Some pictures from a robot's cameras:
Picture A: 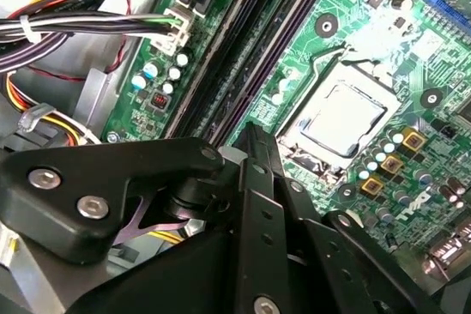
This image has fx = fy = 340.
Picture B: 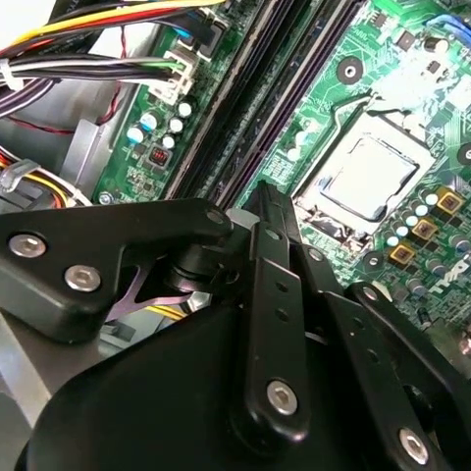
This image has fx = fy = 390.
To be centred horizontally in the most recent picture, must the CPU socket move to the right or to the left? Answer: left
